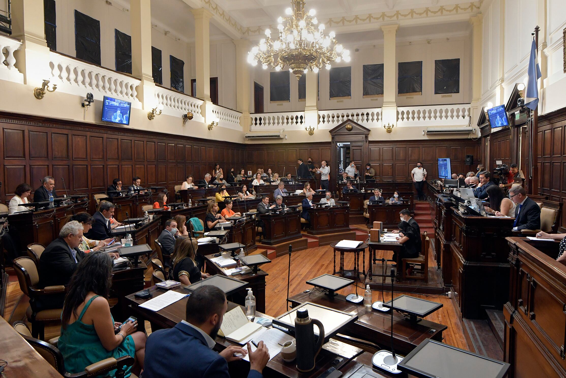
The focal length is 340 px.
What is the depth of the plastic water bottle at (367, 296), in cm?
293.2
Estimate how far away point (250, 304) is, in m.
2.709
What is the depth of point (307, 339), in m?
1.888
